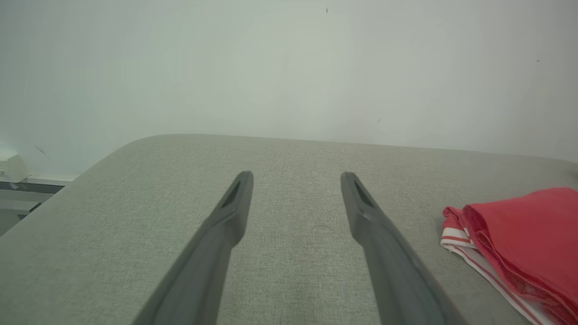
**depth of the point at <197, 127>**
0.623 metres

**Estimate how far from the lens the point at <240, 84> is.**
0.567 metres

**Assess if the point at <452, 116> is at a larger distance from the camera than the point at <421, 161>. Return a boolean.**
true

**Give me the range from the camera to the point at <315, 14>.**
0.490 metres

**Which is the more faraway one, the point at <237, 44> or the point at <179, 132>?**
the point at <179, 132>

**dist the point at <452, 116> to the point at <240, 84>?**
0.597 metres

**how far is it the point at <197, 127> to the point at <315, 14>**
0.419 metres

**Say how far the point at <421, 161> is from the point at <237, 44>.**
0.482 metres

